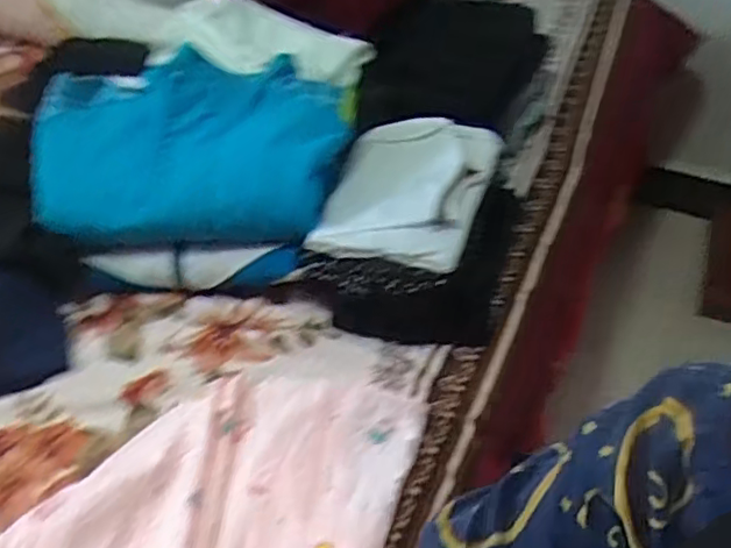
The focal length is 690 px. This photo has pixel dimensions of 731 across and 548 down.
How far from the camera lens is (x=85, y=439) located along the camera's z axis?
592 millimetres

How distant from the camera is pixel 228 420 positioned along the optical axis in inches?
22.79

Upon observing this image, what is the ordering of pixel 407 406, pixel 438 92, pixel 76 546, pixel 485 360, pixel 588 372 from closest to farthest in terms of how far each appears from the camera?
1. pixel 76 546
2. pixel 407 406
3. pixel 485 360
4. pixel 438 92
5. pixel 588 372

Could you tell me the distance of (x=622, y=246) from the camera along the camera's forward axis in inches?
57.32

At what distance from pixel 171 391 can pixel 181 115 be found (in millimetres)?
273

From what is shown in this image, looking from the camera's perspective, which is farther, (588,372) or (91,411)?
(588,372)

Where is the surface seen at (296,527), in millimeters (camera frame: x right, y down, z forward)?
(-53, 194, 522)

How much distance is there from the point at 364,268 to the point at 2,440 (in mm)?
347

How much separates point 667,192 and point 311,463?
119.1 centimetres

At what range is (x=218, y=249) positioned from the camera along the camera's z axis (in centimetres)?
67.2

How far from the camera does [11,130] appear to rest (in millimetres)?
743

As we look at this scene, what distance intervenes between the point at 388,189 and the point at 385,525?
31.2 centimetres

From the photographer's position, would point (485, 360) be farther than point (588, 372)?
No

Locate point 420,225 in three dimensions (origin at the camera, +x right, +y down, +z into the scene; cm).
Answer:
(5.0, -4.4, 61.2)

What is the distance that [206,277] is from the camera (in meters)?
0.692

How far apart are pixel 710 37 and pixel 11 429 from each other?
1.410m

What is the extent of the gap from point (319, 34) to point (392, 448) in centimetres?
56.7

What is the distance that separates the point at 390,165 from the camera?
2.330 ft

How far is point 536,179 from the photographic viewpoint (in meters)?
0.818

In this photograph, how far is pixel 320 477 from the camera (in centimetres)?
54.6

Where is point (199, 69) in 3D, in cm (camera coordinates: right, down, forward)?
(-16.0, -19.8, 66.9)

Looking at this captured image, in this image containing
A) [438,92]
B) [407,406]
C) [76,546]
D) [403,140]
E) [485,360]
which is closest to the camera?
[76,546]

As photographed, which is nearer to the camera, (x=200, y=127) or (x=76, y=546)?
(x=76, y=546)
